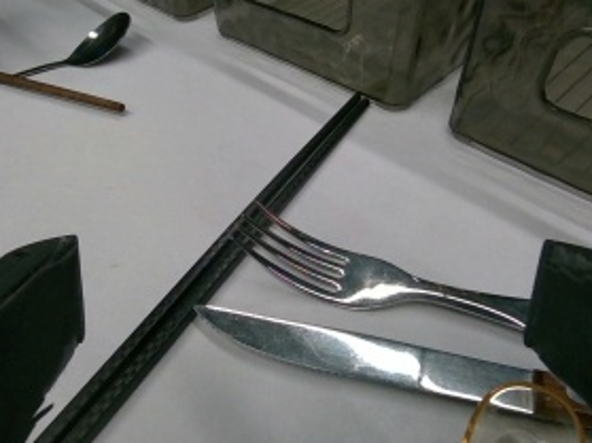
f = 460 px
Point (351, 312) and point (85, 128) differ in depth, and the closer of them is point (351, 312).
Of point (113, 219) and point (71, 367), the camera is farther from point (113, 219).
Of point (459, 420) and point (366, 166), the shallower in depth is point (459, 420).
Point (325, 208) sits 19.6 cm from the camera.
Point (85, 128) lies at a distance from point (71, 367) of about 14.3 cm.
